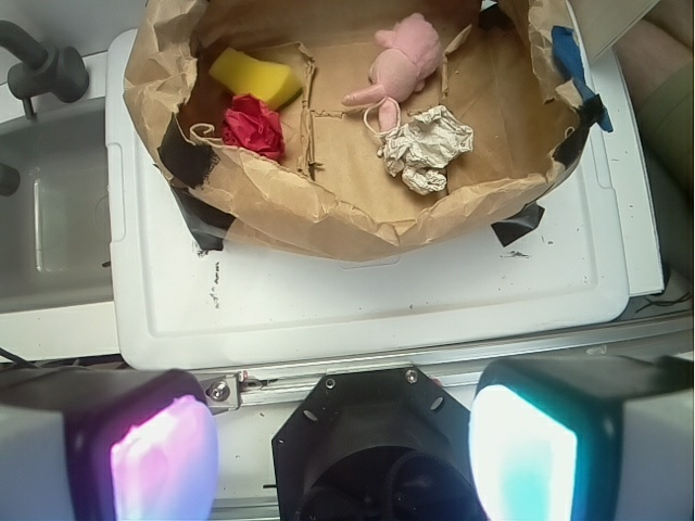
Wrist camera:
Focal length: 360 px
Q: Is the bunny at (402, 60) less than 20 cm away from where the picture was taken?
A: No
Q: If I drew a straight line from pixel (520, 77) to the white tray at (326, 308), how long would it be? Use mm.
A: Estimated: 238 mm.
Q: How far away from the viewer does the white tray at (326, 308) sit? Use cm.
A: Maybe 28.1 cm.
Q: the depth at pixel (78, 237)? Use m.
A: Roughly 0.331 m from the viewpoint.
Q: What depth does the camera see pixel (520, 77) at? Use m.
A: Close to 0.270 m.
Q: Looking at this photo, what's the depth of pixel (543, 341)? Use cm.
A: Around 27.6 cm.
